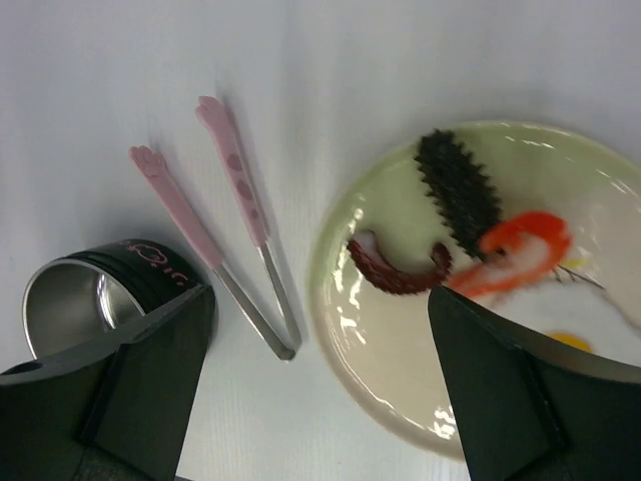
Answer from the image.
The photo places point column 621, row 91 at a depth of 18 cm.
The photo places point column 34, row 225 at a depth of 33 cm.
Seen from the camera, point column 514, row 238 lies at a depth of 21 cm.
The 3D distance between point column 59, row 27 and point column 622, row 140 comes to 35 cm.
